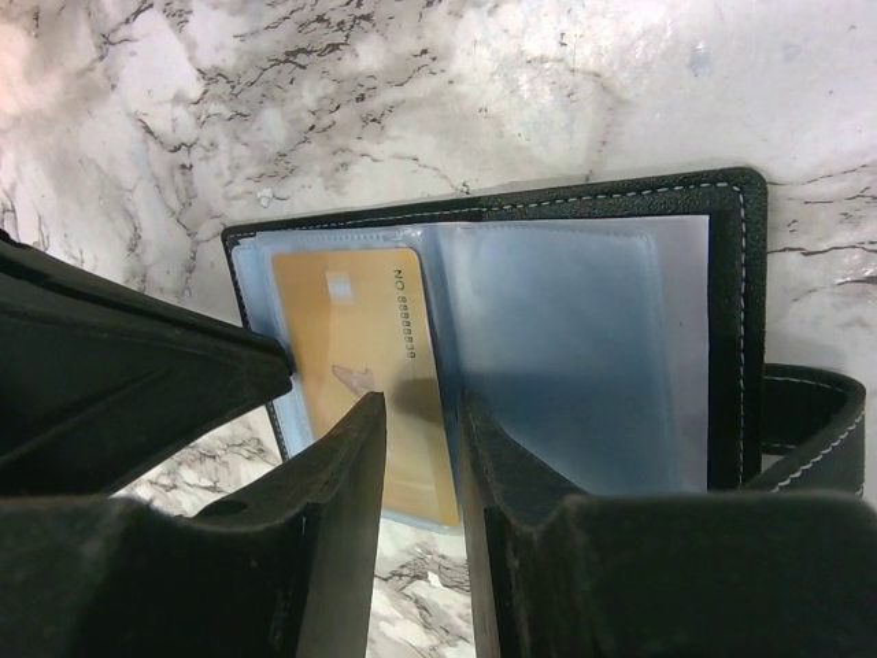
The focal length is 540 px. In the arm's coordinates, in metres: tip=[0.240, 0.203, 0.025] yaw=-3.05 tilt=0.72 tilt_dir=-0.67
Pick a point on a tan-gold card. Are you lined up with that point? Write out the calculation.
Tan-gold card: at (354, 305)
Spot straight below the gripper: (426, 398)
Offset right in the image ≈ -0.024 m
Offset up in the image ≈ 0.023 m
Image right, in the arm's axes = (cos(yaw), sin(yaw)) = (cos(-3.05), sin(-3.05)) = (-0.996, -0.091)
Image up, in the arm's axes = (-sin(yaw), cos(yaw)) = (0.091, -0.996)
Move = offset right × image right + offset up × image up = -0.024 × (-0.996, -0.091) + 0.023 × (0.091, -0.996) = (0.026, -0.021) m
Target = tip + move = (0.240, 0.203) + (0.026, -0.021) = (0.266, 0.182) m
Length of the move = √(0.026² + (-0.021)²) = 0.033 m
Lined up (within 0.02 m)? 0.033 ≥ 0.02, so no
